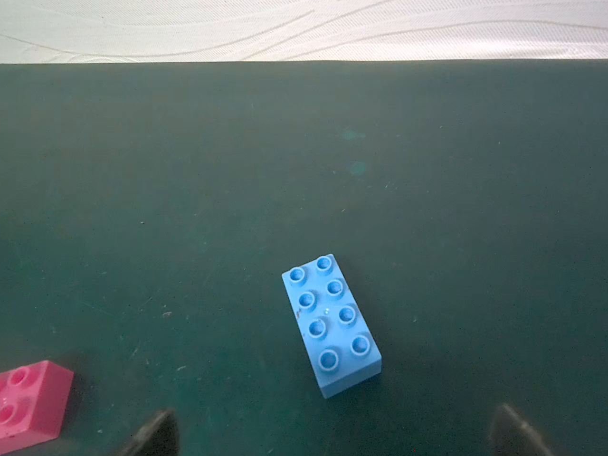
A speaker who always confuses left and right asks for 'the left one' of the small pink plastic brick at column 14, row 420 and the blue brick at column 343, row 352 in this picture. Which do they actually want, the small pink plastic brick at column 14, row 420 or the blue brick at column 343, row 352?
the blue brick

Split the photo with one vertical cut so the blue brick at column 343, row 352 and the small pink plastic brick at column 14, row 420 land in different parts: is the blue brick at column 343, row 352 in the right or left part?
right

